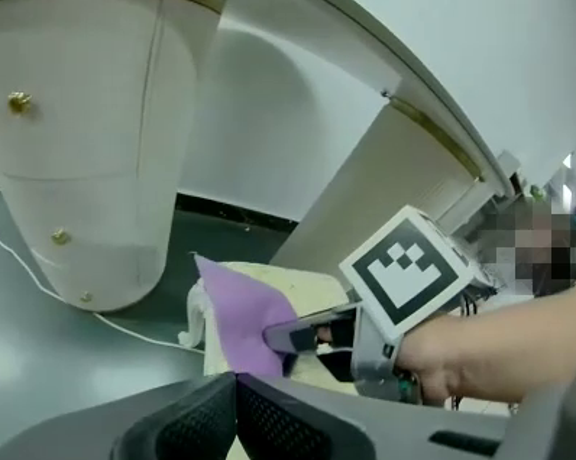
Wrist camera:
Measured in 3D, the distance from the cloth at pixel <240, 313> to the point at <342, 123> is 0.830 m.
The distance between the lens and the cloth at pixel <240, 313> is 0.215 m.
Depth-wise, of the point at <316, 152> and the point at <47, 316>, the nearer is the point at <47, 316>.
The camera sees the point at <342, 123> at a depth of 0.832 m.
